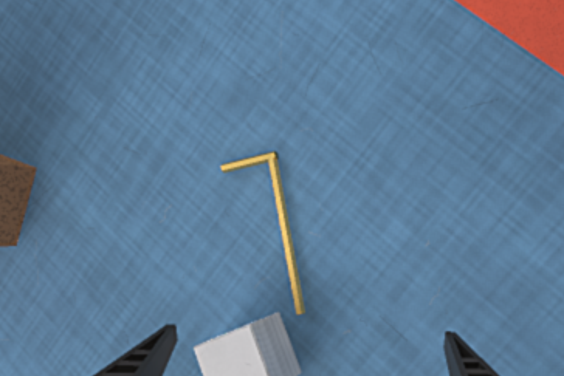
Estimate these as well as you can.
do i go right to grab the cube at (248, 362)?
no
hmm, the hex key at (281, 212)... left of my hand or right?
left
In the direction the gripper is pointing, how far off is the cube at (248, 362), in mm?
30
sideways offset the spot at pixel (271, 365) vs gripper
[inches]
left by 0.7
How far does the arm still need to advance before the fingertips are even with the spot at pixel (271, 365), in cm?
3.2
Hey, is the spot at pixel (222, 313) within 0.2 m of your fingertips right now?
yes
